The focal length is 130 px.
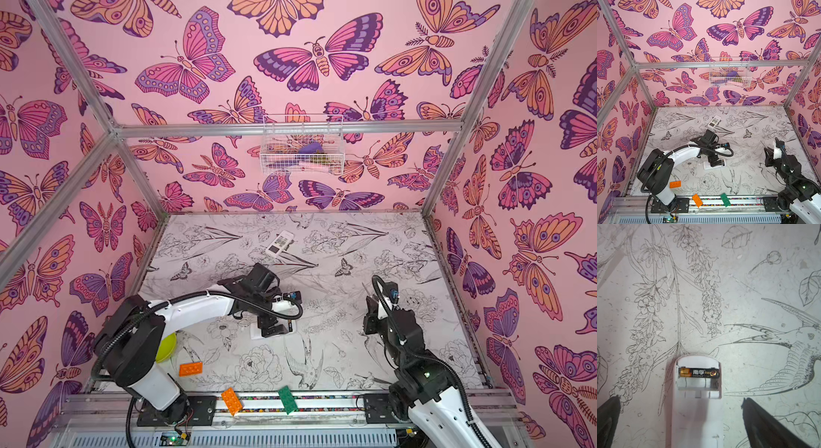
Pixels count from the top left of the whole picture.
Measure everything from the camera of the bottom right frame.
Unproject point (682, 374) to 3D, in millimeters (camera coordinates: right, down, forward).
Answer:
(-31, 40, 140)

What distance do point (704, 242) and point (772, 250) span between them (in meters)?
0.10

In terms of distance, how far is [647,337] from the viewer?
5.71 inches

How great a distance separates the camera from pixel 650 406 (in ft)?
0.45

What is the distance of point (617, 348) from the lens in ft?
0.44

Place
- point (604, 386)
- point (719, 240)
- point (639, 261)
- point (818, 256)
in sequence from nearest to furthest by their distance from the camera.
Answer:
1. point (604, 386)
2. point (639, 261)
3. point (719, 240)
4. point (818, 256)

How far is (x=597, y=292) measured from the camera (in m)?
0.14

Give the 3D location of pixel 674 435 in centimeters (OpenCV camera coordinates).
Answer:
(-3.7, 9.7, 12.9)

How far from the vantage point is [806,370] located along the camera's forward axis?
19.1cm

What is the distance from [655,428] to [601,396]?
0.07m

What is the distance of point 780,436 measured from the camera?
0.07m

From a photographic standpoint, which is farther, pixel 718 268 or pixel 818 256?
pixel 818 256

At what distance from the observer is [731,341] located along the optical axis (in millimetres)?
172

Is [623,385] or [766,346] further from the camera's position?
[766,346]

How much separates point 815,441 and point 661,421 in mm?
181

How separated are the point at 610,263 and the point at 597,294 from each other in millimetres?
44

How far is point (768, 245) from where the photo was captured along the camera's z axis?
0.663ft

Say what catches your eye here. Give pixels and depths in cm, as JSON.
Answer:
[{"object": "white remote control", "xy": [697, 410], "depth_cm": 13.7}, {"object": "batteries", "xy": [699, 372], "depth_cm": 14.4}]
